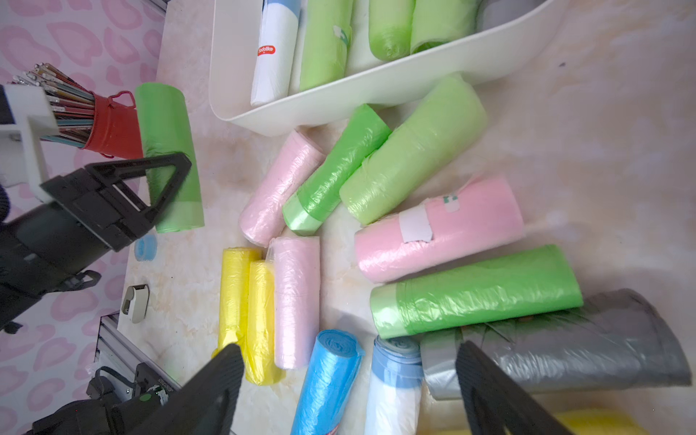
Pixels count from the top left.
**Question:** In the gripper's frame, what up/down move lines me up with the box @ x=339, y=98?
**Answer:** 7.9 cm up

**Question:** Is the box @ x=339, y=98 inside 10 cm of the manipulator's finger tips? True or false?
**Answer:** false

